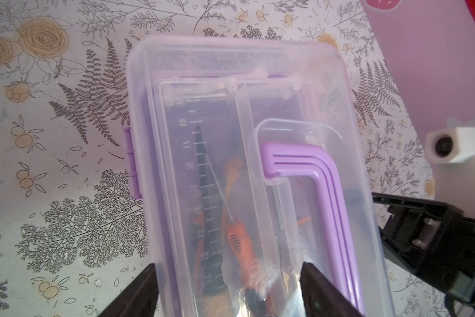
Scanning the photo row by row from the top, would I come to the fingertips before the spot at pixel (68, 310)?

Yes.

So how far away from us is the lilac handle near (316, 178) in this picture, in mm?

About 96 mm.

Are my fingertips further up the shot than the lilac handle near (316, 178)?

No.

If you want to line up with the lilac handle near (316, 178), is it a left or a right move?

Right.

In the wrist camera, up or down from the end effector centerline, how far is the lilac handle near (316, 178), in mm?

40 mm up.

